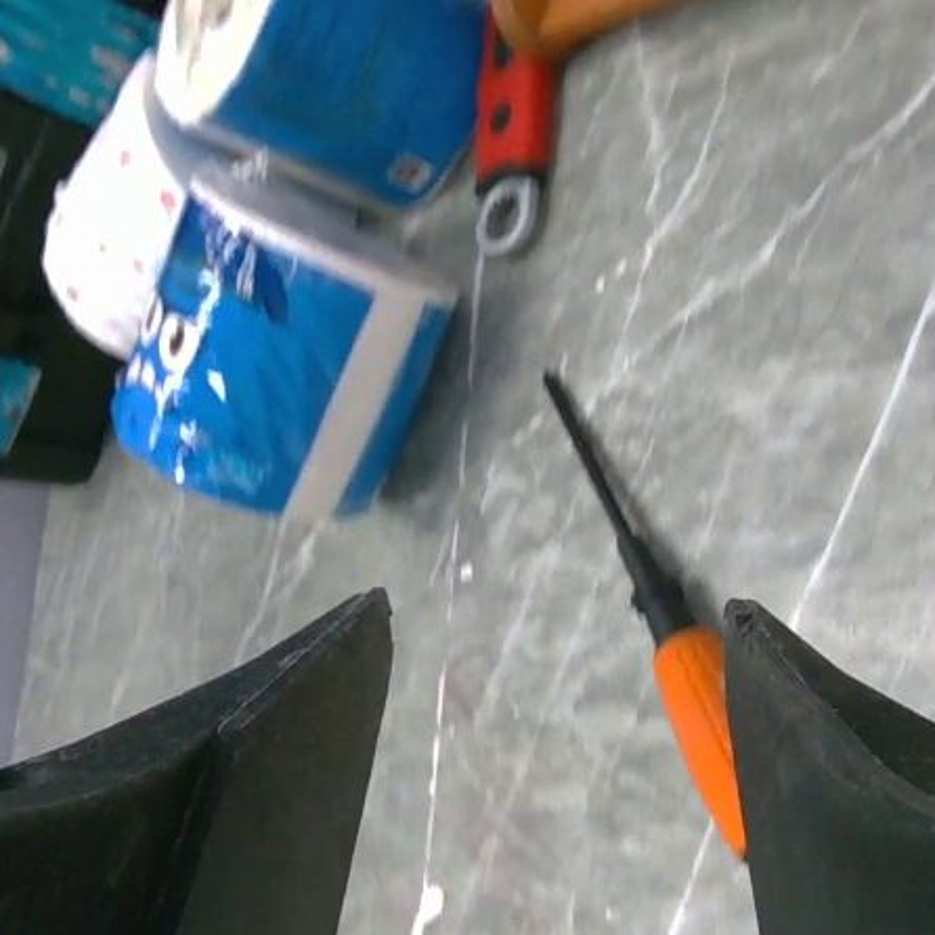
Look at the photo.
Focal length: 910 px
Operator: If this image were mirrored left-to-right, would the white roll @ (110, 229) then be to the right or left of the screwdriver @ (690, 648)?
Robot: right
Operator: Which border of the image, left or right, is nearer to the screwdriver @ (690, 648)?
Robot: right
Operator: Flicking between left and right images of a stereo camera here, which would appear to jump less: the screwdriver @ (690, 648) or the white roll @ (110, 229)?
Robot: the white roll
Operator: When the white roll @ (110, 229) is dragged toward the photo's centre, which side of it leads, left or right?
Robot: right
